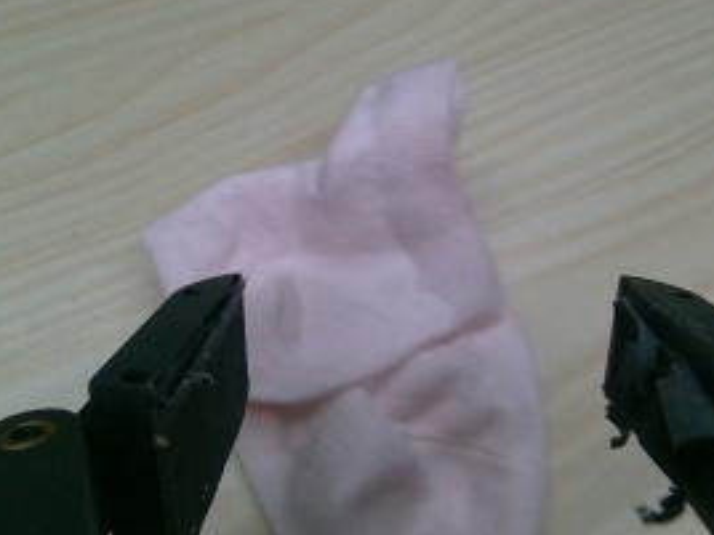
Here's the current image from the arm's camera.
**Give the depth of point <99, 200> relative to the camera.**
Approximately 16.6 centimeters.

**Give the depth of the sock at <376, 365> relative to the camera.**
Approximately 14.0 centimeters.

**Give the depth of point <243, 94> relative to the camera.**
Approximately 18.4 centimeters.

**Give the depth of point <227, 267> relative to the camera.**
Approximately 14.6 centimeters.

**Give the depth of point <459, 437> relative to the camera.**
Approximately 13.4 centimeters.

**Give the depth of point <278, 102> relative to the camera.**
Approximately 18.3 centimeters.

